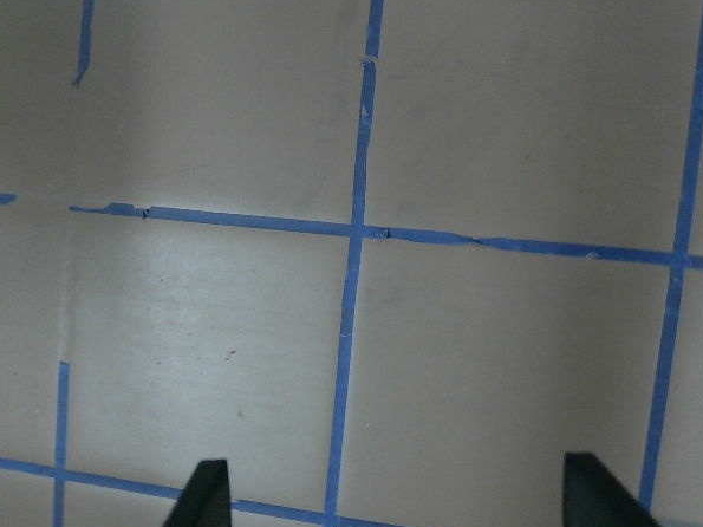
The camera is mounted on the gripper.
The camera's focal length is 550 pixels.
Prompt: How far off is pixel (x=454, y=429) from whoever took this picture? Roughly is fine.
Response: Estimated at 43 cm.

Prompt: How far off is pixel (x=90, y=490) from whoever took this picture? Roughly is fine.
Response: Estimated at 49 cm.

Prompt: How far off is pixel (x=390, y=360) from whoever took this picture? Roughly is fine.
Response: Estimated at 44 cm.

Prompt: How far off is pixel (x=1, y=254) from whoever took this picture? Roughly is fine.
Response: Estimated at 49 cm.

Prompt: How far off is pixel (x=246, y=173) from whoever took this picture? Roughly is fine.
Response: Estimated at 45 cm.

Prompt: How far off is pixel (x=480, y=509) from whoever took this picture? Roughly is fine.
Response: Estimated at 43 cm.

